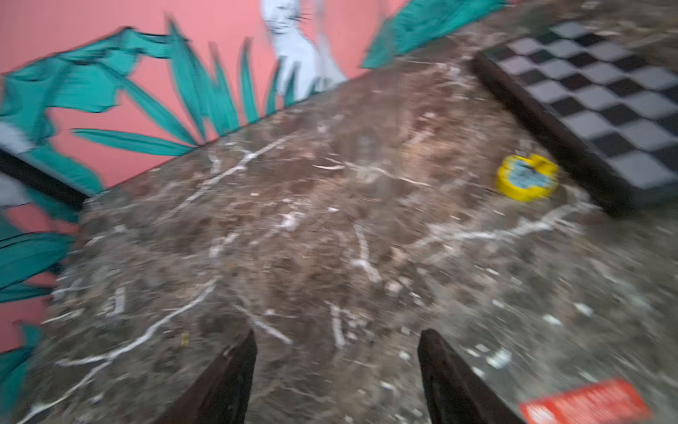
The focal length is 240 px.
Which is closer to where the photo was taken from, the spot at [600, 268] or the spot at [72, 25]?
The spot at [600, 268].

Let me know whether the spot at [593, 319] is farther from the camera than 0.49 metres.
No.

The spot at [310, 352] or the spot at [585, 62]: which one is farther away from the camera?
The spot at [585, 62].

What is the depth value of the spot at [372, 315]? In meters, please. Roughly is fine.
0.25 metres.

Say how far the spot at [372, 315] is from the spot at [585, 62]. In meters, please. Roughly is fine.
0.41 metres.

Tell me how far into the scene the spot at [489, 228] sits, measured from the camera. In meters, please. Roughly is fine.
0.26 metres.

